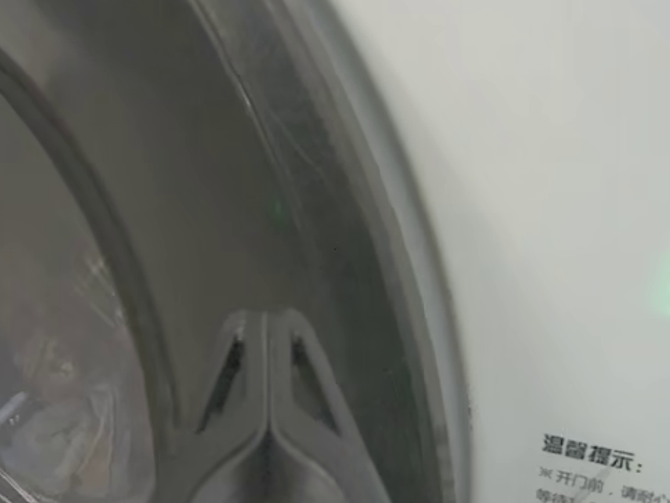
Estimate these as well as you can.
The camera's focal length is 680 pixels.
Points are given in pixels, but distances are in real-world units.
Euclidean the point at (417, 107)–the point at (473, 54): 13mm
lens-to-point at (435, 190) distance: 132mm
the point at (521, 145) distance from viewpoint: 125mm
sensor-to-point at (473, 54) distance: 124mm
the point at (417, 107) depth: 129mm
